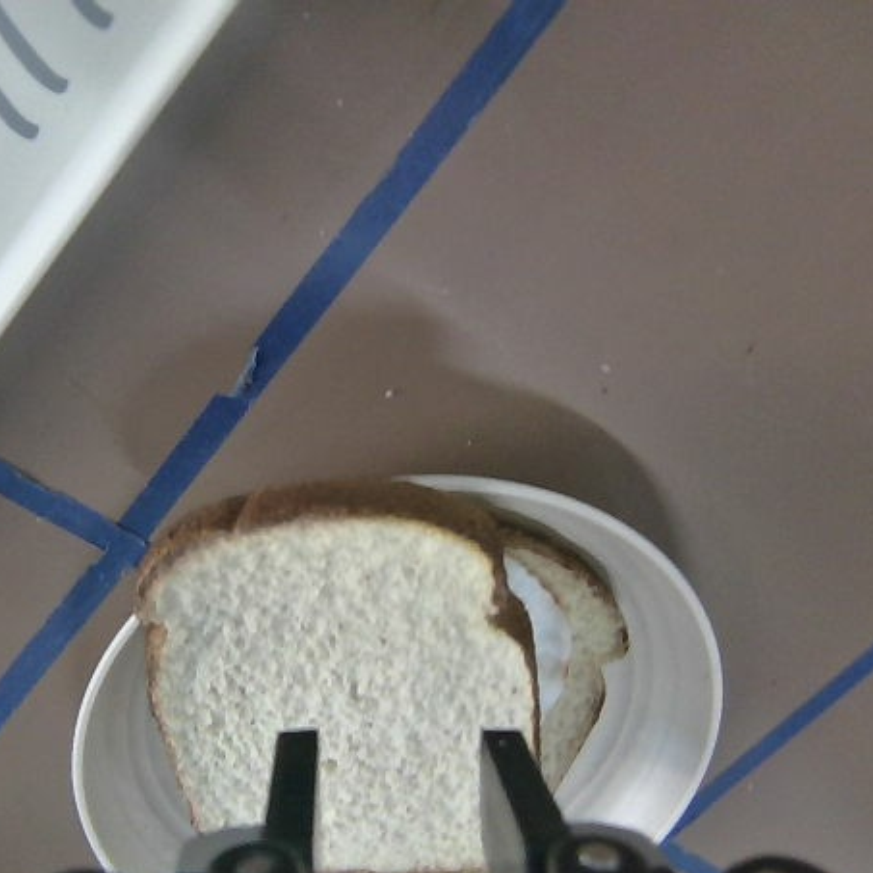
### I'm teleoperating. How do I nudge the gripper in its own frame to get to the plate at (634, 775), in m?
Move the gripper 0.090 m to the right, 0.064 m down and 0.137 m forward.

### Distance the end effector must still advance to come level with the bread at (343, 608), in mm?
60 mm more.

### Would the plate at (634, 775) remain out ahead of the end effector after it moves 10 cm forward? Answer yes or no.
yes

